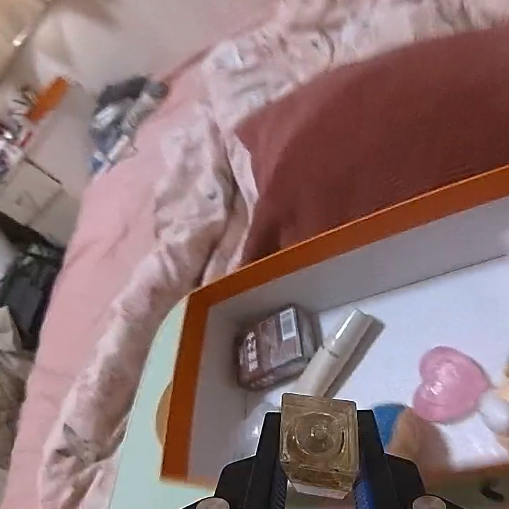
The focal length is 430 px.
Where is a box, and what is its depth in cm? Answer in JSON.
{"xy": [431, 266], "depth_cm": 24.4}
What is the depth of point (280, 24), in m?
0.737
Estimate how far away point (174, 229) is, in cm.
59.1
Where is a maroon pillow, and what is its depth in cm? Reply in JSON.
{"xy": [401, 124], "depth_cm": 24.7}
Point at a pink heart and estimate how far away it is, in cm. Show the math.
Position in the image: (451, 388)
Endpoints: (426, 419), (467, 355)
Span in the image = sqrt((467 - 426)^2 + (419 - 355)^2) = 76 px
Physical span: about 4.0 cm
Distance from the camera = focal length * physical span / span in the image = 430 * 4.0 / 76 = 22.6 cm
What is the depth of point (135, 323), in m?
0.502
